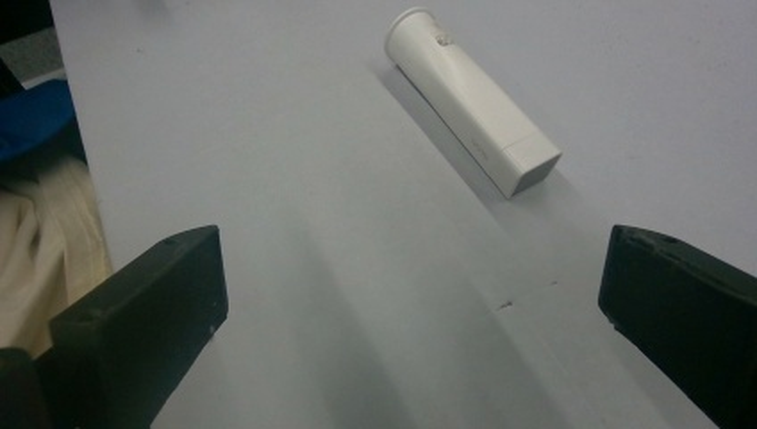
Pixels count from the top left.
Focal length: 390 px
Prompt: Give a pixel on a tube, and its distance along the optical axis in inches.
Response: (470,100), 5.8 inches

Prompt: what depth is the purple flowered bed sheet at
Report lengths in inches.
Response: not visible

